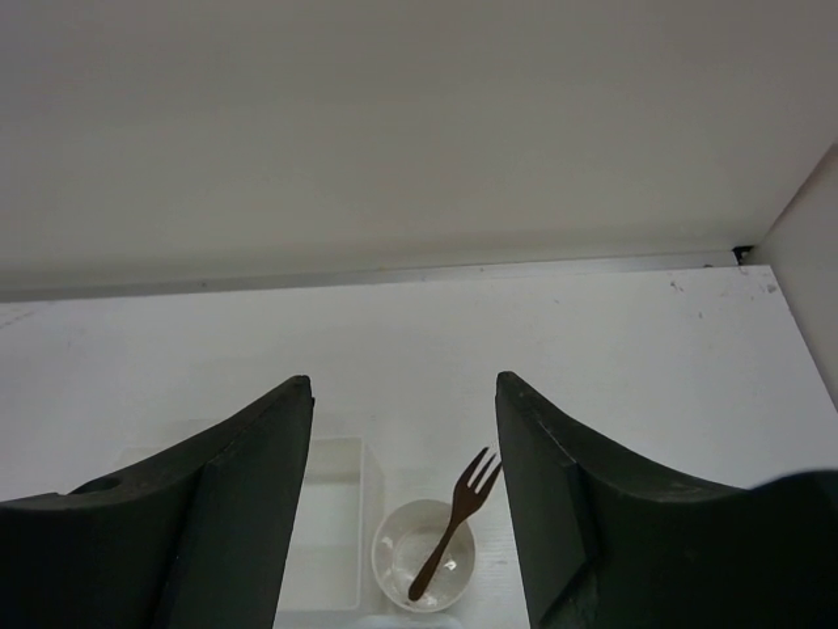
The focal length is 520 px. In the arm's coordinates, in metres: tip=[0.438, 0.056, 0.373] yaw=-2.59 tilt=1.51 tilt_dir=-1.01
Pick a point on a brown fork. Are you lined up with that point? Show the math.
Brown fork: pixel (469, 497)
Spot straight below the gripper: (452, 578)
Offset right in the image ≈ 0.017 m
Offset up in the image ≈ 0.041 m
Image right, in the arm's axes = (cos(yaw), sin(yaw)) = (cos(-2.59), sin(-2.59)) = (-0.852, -0.524)
Image up, in the arm's axes = (-sin(yaw), cos(yaw)) = (0.524, -0.852)
Move = offset right · image right + offset up · image up = 0.017 · (-0.852, -0.524) + 0.041 · (0.524, -0.852) = (0.007, -0.044) m
Goal = tip + move = (0.438, 0.056) + (0.007, -0.044) = (0.445, 0.012) m
Length of the move = √(0.007² + (-0.044)²) = 0.045 m
Lined up (within 0.02 m)? 0.045 ≥ 0.02, so no
